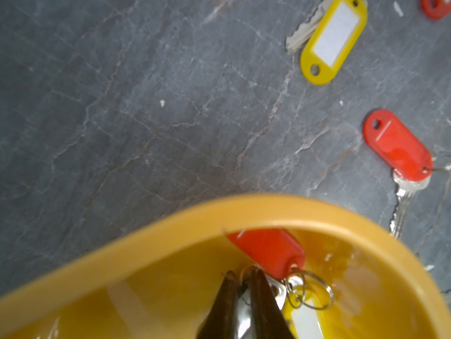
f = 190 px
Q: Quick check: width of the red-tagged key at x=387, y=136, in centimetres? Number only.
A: 2.3
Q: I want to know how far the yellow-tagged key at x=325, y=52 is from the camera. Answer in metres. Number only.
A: 0.103
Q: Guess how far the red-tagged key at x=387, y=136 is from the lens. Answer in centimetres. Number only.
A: 11.0
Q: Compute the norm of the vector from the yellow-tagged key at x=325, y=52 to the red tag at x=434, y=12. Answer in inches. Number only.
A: 3.0
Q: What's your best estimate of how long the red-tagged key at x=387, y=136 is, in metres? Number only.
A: 0.050
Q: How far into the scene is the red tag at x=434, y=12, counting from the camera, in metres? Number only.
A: 0.113
